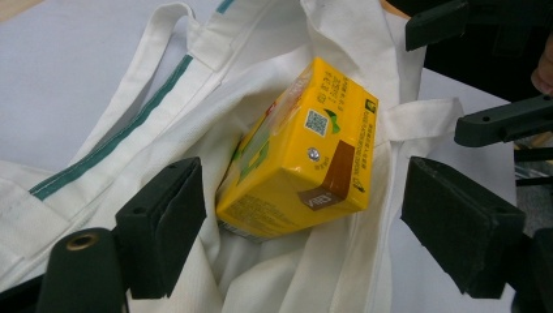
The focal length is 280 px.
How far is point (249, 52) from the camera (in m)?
0.232
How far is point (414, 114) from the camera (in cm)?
17.7
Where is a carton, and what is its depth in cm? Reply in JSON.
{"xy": [296, 184], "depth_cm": 11.3}
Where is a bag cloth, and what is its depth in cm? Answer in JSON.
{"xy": [317, 270], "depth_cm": 14.2}
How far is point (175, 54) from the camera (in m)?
0.278
